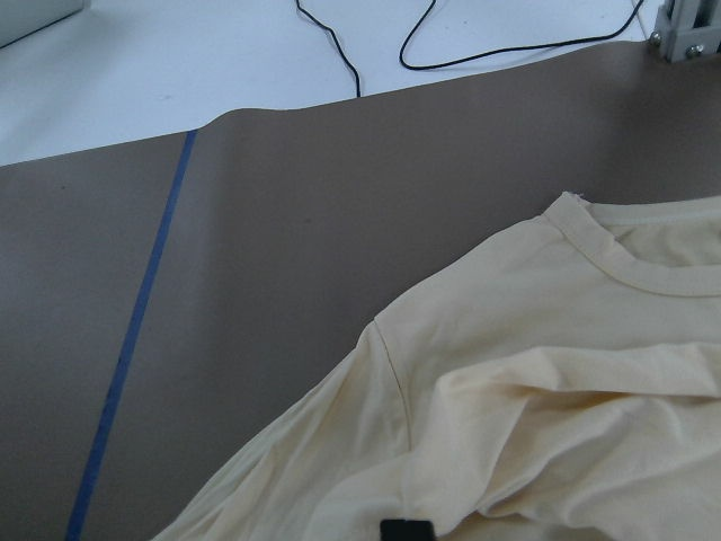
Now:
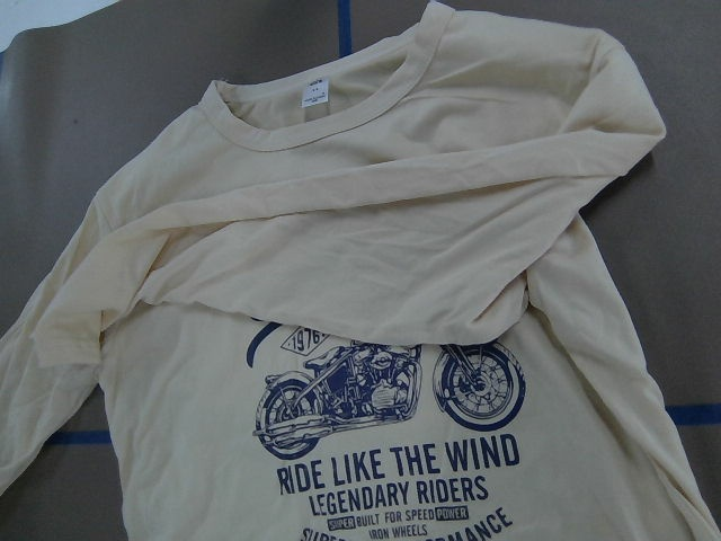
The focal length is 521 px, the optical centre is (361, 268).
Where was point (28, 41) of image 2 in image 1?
[243, 122]
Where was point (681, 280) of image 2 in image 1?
out of view
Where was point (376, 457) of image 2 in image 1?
out of view
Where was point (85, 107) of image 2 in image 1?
[327, 204]
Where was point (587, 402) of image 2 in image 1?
out of view
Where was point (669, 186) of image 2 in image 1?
out of view
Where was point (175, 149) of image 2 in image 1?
[508, 272]
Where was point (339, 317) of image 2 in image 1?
out of view
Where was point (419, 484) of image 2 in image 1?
out of view
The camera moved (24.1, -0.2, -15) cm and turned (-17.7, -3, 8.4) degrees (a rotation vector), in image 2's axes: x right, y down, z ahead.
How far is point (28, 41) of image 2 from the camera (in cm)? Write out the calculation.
Same point in image 1: (243, 122)
Lens distortion: small
With the camera's turn undone = (243, 122) rotated by (17.7, 3, -8.4) degrees = (221, -50)
Disparity in x = 221 - 28 = 193 px
Pixels from centre = 221 - 361 = -140 px
Depth = (focal length * move right - pixels from centre * move ahead) / disparity = (521 * 24.1 - (-140) * (-15)) / 193 = (12556.1 - 2100) / 193 = 10456.1 / 193 = 54.2 cm
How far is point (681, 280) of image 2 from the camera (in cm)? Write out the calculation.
Same point in image 1: out of view, so can't triangulate
Estimated depth: about 27.8 cm
